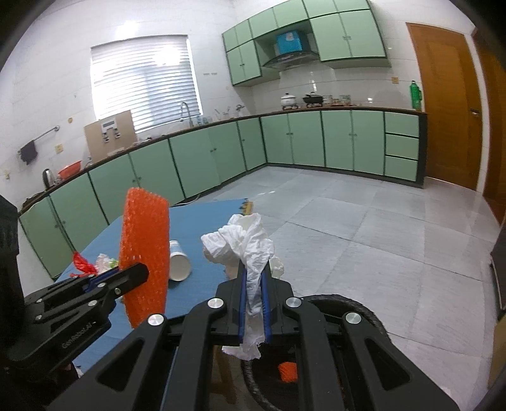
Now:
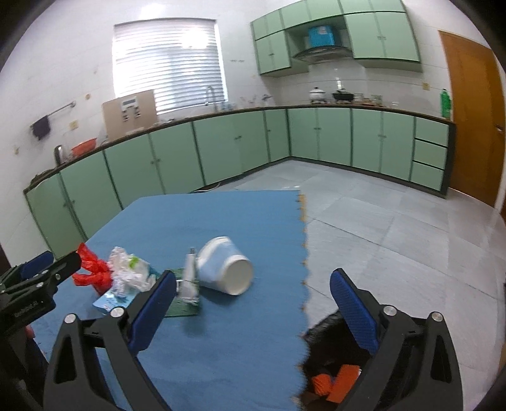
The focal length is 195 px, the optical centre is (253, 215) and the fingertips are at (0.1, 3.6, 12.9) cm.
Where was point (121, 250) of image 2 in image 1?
[104, 256]
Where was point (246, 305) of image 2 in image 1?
[185, 288]
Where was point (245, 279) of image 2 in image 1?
[185, 269]
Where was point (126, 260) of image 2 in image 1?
[108, 262]
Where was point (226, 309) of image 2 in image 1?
[171, 291]
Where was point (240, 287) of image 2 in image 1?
[181, 275]
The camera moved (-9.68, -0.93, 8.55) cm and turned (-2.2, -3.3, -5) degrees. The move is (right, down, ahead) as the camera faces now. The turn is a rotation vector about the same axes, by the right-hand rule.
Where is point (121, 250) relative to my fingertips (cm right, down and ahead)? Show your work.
In image 1: (104, 256)
Lens distortion: too large to triangulate
Depth by eye ≈ 26.5 cm
Right of the camera ≈ -21.9 cm
Down from the camera ≈ 5.8 cm
From the fingertips = (right, down, depth) − fingertips = (-21.9, 5.8, 26.5) − (0.1, 3.6, 12.9) = (-22.0, 2.2, 13.6) cm
Would the fingertips close on that exact spot? no
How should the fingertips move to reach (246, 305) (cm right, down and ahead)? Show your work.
In image 1: (185, 288)
Lens distortion: too large to triangulate
Depth by eye ≈ 21.6 cm
Right of the camera ≈ -0.8 cm
Down from the camera ≈ 10.8 cm
From the fingertips = (right, down, depth) − fingertips = (-0.8, 10.8, 21.6) − (0.1, 3.6, 12.9) = (-0.9, 7.2, 8.7) cm
Would the fingertips close on that exact spot? no
